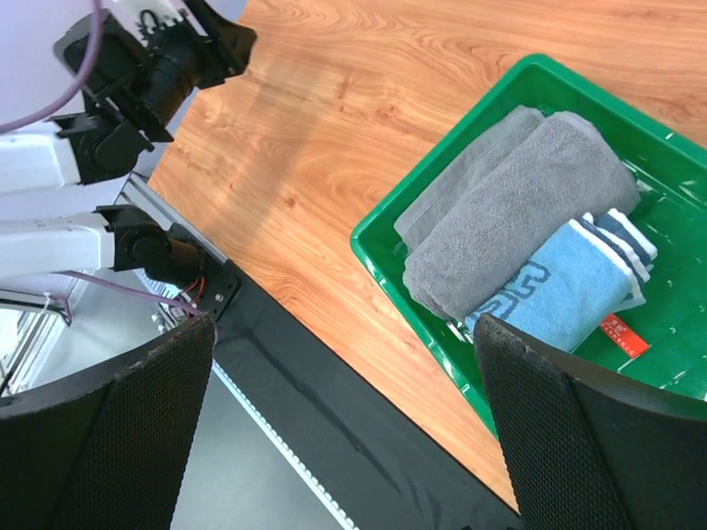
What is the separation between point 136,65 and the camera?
43.7 centimetres

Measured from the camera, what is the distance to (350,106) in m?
0.558

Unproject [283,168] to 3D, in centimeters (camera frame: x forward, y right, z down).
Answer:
(59.9, -9.1, -13.2)

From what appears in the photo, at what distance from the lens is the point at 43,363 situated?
0.826 metres

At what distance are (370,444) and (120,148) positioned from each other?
0.407m

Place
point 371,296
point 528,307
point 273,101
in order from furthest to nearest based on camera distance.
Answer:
point 273,101
point 371,296
point 528,307

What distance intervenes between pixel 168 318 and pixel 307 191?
0.969 ft

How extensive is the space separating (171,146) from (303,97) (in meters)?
0.298

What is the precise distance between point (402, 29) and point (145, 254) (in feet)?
1.412

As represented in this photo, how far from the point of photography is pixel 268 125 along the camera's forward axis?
0.636 metres

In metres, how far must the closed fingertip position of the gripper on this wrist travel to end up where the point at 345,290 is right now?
0.347

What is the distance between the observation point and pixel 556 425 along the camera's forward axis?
0.299 ft

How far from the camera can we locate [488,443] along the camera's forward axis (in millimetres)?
377

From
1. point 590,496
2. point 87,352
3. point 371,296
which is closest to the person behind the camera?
point 590,496

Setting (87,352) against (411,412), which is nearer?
(411,412)

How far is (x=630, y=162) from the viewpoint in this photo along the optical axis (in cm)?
36.0

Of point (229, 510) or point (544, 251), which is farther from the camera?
point (229, 510)

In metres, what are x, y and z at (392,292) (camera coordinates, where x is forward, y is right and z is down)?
(0.392, 0.040, 0.026)

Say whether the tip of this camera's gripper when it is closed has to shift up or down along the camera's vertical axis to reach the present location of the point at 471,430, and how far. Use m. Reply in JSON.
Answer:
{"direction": "down", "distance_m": 0.131}

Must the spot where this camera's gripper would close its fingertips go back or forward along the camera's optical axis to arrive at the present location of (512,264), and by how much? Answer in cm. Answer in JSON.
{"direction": "forward", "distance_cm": 19.2}

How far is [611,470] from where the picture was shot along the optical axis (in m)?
0.072

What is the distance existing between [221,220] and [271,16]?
1.159 ft

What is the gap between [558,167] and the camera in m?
0.321

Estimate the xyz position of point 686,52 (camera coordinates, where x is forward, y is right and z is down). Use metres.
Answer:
(0.365, 0.291, -0.182)

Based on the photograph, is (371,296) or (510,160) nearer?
(510,160)

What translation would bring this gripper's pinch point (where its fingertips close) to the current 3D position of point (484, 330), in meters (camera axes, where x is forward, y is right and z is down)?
(-0.010, 0.045, 0.002)

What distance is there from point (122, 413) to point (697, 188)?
391mm
